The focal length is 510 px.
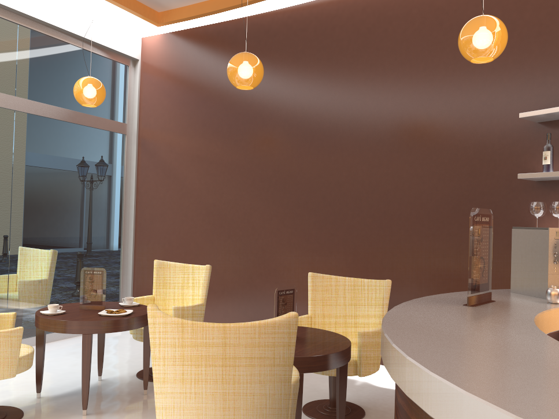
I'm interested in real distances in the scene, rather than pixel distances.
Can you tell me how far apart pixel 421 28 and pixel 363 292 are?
247 centimetres

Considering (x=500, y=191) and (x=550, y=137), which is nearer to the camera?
(x=550, y=137)

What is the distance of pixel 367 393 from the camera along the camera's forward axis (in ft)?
14.2

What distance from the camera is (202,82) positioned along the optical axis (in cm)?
628

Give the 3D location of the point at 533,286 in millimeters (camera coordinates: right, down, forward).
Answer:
(1246, 377, 2499)

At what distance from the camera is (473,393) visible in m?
1.01

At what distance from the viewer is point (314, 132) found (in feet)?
17.8

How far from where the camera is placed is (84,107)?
20.0 ft

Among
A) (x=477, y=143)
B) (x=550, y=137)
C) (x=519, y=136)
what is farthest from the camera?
(x=477, y=143)

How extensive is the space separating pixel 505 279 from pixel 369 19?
279cm

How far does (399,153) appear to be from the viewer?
4799 millimetres

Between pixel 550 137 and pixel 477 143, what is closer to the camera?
pixel 550 137

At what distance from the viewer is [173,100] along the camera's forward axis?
649 cm

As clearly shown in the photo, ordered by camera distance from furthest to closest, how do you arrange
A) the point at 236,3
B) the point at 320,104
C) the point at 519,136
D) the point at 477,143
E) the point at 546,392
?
the point at 236,3, the point at 320,104, the point at 477,143, the point at 519,136, the point at 546,392

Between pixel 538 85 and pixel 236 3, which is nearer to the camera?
pixel 538 85

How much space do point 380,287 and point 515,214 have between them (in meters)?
1.21

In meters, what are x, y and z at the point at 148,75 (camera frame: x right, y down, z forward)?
(-1.70, -1.74, 6.71)

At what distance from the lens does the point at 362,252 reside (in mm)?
5023

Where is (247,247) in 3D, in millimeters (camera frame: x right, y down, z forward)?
(-363, 436, 5852)

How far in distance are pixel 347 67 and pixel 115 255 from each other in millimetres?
3705

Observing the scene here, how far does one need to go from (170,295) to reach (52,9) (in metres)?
3.38

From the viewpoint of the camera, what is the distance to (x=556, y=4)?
3.81 meters

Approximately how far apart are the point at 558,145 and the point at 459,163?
807mm
